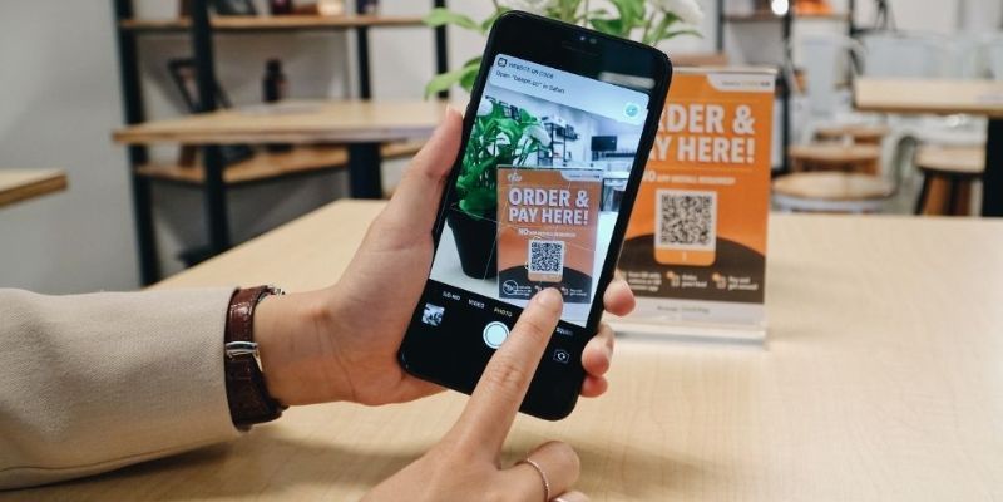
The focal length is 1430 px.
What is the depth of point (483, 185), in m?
0.564
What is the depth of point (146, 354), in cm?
54.6
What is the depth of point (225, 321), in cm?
55.9
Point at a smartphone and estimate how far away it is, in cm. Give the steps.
Location: (537, 200)
Opposite edges: (469, 392), (589, 30)
Span in pixels = sqrt((589 - 469)**2 + (392 - 30)**2) = 381 px
Real span ~ 14.9 cm
Depth = focal length * real span / span in pixels = 1430 * 14.9 / 381 = 55.9 cm
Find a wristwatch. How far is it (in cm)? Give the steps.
Location: (247, 362)
Opposite edges: (243, 289), (250, 427)
Span in pixels = sqrt((250 - 243)**2 + (427 - 289)**2) = 138 px
Real span ~ 5.4 cm
Depth = focal length * real span / span in pixels = 1430 * 5.4 / 138 = 56.0 cm
